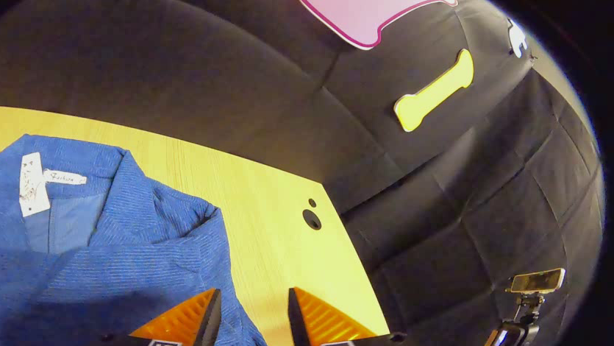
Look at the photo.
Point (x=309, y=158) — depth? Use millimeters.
482 mm
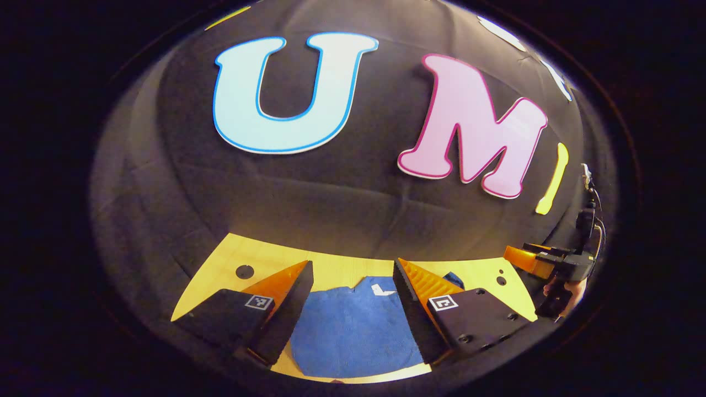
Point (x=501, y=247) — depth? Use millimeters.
463 mm
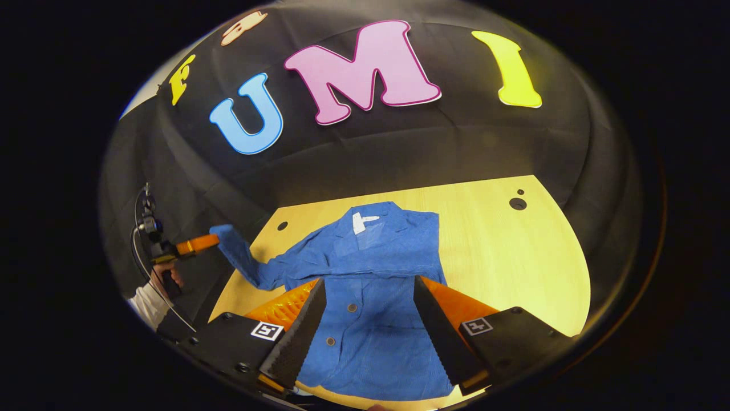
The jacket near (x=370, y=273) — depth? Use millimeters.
396 mm
